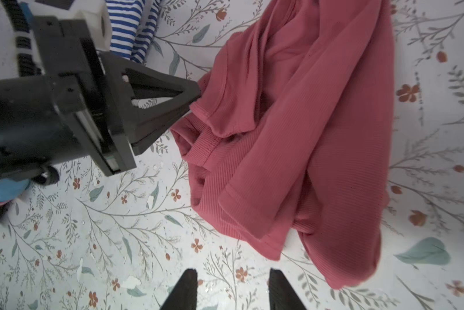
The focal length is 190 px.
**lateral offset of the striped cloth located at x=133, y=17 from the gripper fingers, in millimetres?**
Left: 142 millimetres.

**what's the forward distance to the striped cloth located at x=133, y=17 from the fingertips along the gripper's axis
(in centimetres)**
27.0 centimetres.

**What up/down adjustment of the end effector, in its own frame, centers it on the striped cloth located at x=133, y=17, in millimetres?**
Up: 146 millimetres.

